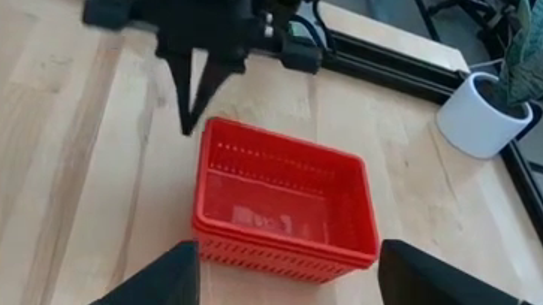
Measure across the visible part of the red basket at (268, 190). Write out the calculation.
Actual size ≈ 12.3 cm
Edges: (273, 272), (301, 140)
Size in the image = √((301 − 273)² + (272 − 140)²) = 135 px
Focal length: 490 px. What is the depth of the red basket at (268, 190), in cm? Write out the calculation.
Depth = focal length × actual size ÷ size in the image = 490 × 12.3 ÷ 135 = 44.6 cm
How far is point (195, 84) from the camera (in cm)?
52.4
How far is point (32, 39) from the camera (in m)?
0.503
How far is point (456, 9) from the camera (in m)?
3.295
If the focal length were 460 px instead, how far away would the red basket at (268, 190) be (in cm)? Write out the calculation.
Depth = focal length × actual size ÷ size in the image = 460 × 12.3 ÷ 135 = 41.9 cm
